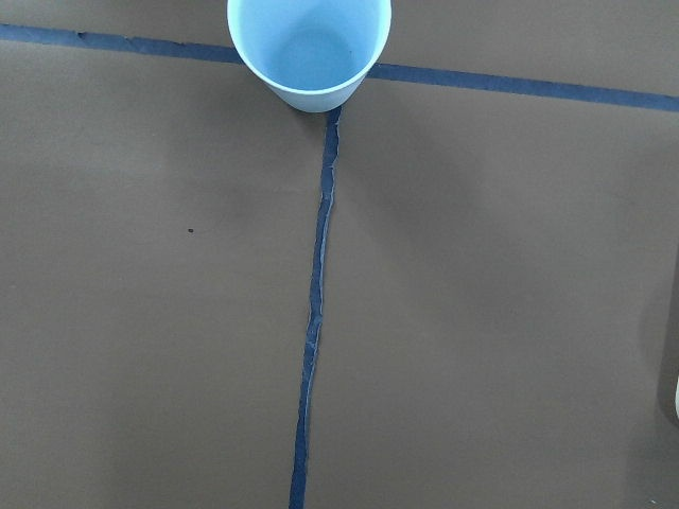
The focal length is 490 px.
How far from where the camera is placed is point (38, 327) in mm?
315

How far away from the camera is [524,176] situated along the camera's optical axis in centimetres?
31.9

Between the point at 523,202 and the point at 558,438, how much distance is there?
0.522ft

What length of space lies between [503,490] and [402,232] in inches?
7.27

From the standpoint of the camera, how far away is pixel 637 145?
0.320 metres

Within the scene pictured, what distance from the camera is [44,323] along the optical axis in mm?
315

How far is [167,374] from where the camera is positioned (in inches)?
12.55

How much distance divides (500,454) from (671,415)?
0.119 meters

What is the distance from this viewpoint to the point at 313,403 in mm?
322

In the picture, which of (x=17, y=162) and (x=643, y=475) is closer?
(x=17, y=162)

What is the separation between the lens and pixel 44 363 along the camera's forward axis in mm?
316

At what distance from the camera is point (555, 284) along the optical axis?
1.060 feet

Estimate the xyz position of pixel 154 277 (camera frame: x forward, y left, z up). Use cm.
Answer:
(31.5, 11.9, -1.3)

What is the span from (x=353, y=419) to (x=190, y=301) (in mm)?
131

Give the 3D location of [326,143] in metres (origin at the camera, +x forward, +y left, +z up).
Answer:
(0.314, 0.009, 0.073)

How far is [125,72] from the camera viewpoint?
12.14 inches

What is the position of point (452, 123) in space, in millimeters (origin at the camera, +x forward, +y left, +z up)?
(316, -72, 86)

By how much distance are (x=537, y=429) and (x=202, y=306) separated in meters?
0.235

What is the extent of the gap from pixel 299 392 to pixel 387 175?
152mm
